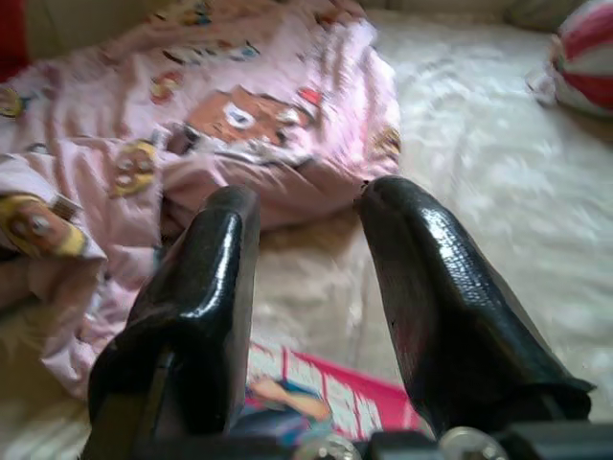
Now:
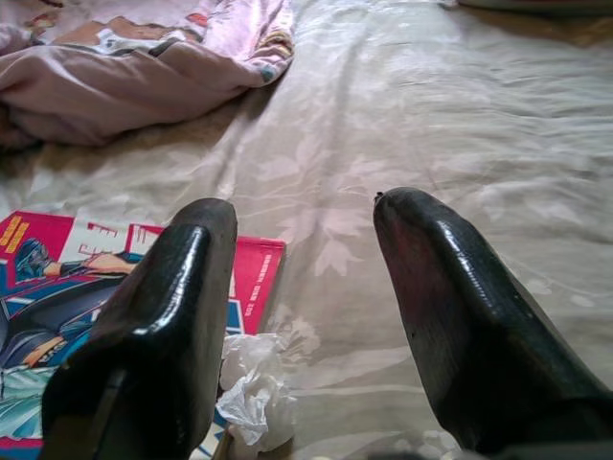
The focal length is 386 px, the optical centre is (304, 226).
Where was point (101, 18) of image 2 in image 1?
[222, 86]
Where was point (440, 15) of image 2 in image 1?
[539, 115]
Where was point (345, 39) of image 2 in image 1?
[447, 138]
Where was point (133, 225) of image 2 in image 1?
[286, 349]
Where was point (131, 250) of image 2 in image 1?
[288, 377]
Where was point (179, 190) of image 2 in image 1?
[315, 308]
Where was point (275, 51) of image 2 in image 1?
[389, 154]
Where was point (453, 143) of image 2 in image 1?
[563, 289]
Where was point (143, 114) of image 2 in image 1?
[279, 219]
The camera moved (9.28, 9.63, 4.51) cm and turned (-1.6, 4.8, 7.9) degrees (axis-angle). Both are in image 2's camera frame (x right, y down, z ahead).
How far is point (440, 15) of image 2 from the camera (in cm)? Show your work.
In image 1: (539, 115)
Lens distortion: small
Corrected for the turn = (539, 115) rotated by (1.6, -4.8, -7.9) degrees = (482, 80)
Shift in y = 80 − 15 = 65 px
Pixels from centre = 80 − 226 = -146 px
Depth = (focal length × move down − pixels from centre × move ahead) ÷ shift = (386 × 9.63 − (-146) × 4.51) ÷ 65 = (3717.18 − (-658.46)) ÷ 65 = 4375.64 ÷ 65 = 67.3 cm
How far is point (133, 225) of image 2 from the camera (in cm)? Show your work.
In image 1: (286, 349)
Lens distortion: small
Corrected for the turn = (286, 349) rotated by (1.6, -4.8, -7.9) degrees = (270, 341)
Shift in x = 270 − 133 = 137 px
Pixels from centre = 270 − 304 = -34 px
Depth = (focal length × move right − pixels from centre × move ahead) ÷ shift = (386 × 9.28 − (-34) × 4.51) ÷ 137 = (3582.08 − (-153.34)) ÷ 137 = 3735.42 ÷ 137 = 27.3 cm
